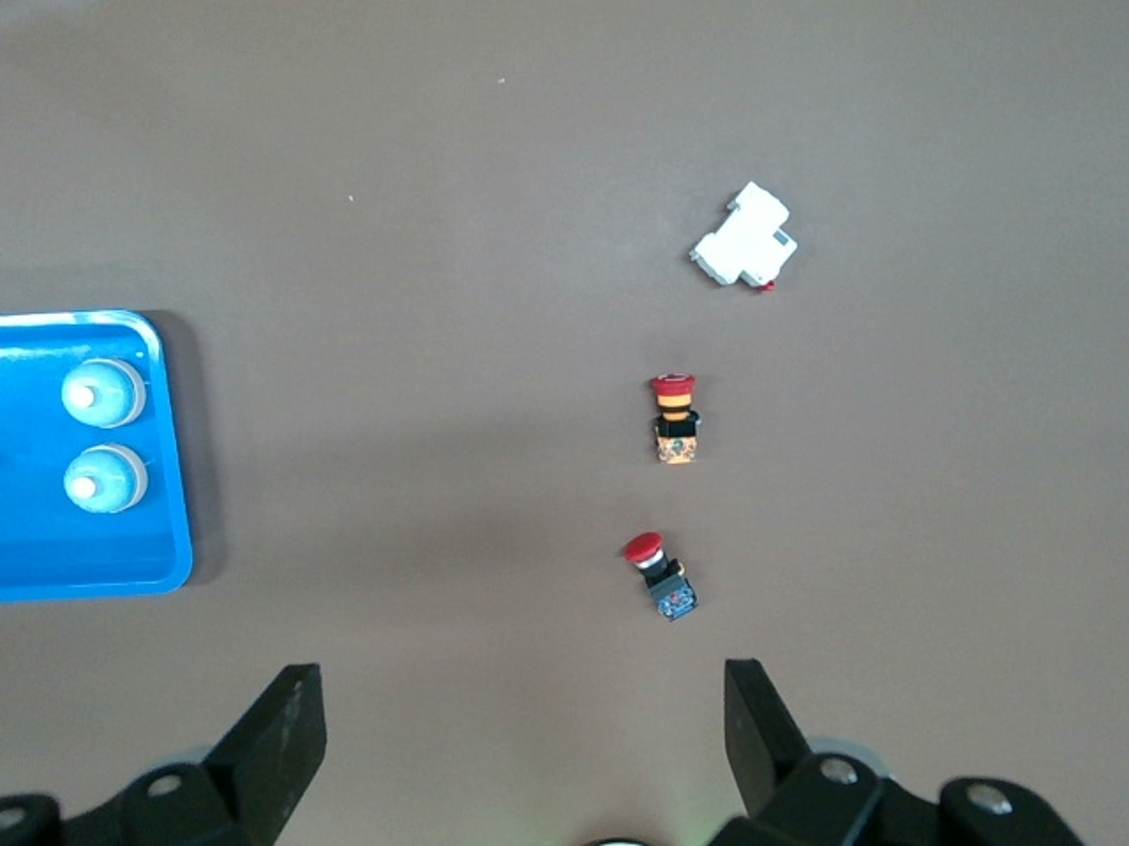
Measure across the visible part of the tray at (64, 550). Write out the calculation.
Actual span: about 26.6 cm
Edges: (96, 311), (96, 596)
Apparent span = 596 - 311 = 285 px
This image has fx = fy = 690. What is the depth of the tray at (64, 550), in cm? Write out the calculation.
Distance from the camera = focal length * actual span / apparent span = 690 * 26.6 / 285 = 64.4 cm
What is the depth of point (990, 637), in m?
0.665
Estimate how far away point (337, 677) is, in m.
0.679
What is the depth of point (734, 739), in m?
0.137
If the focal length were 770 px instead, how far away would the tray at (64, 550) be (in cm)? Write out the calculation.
Distance from the camera = focal length * actual span / apparent span = 770 * 26.6 / 285 = 71.9 cm
